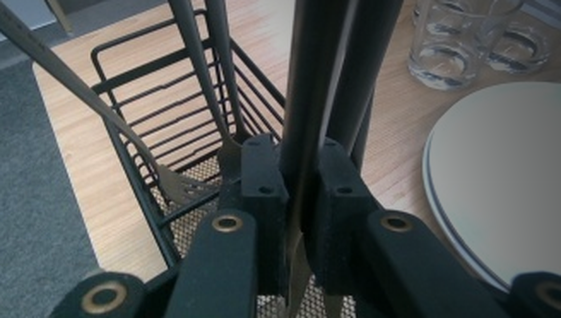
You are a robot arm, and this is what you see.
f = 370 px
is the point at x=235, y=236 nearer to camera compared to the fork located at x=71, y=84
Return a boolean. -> true
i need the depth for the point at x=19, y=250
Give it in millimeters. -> 894 millimeters
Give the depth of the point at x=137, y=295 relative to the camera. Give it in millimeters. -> 57 millimeters
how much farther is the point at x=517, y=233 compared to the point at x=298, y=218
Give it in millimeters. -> 175 millimeters
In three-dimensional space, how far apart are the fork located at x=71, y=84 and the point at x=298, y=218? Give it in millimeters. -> 116 millimeters
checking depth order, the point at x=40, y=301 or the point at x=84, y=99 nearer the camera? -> the point at x=84, y=99
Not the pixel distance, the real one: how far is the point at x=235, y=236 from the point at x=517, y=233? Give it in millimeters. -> 265 millimeters
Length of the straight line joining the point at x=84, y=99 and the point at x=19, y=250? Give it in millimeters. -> 972 millimeters
